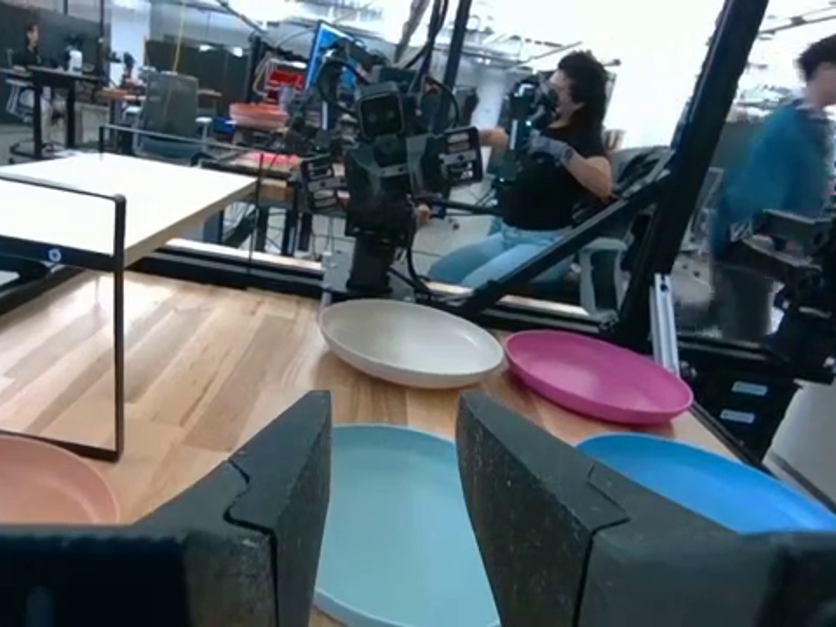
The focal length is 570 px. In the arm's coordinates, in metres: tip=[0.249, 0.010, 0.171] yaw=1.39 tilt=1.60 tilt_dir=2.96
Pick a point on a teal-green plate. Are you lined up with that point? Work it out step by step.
Teal-green plate: at (397, 521)
Spot straight below the gripper: below the image
Gap right in the image ~ 0.047 m
Gap up in the image ~ 0.208 m
Image right, in the arm's axes = (cos(yaw), sin(yaw)) = (cos(1.39), sin(1.39)) = (0.180, 0.984)
Image up, in the arm's axes = (-sin(yaw), cos(yaw)) = (-0.984, 0.180)
Move = gap right * image right + gap up * image up = 0.047 * (0.180, 0.984) + 0.208 * (-0.984, 0.180) = (-0.196, 0.084) m
Target = tip + move = (0.249, 0.010) + (-0.196, 0.084) = (0.053, 0.094) m
Length of the move = sqrt((-0.196)**2 + 0.084**2) = 0.213 m
Lined up (within 0.02 m)? 0.213 >= 0.02, so no
